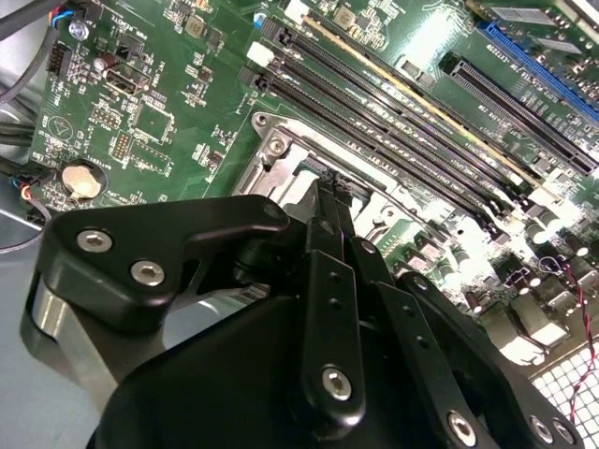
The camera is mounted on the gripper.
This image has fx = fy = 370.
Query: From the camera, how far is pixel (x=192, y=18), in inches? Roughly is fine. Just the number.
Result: 6
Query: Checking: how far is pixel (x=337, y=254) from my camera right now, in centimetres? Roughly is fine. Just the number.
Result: 11
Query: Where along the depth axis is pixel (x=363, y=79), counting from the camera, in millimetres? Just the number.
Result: 165
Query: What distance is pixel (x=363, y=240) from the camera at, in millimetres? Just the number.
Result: 129
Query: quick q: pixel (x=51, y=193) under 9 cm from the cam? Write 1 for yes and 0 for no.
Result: 0
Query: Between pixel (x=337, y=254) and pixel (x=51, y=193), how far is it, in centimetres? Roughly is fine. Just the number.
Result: 18
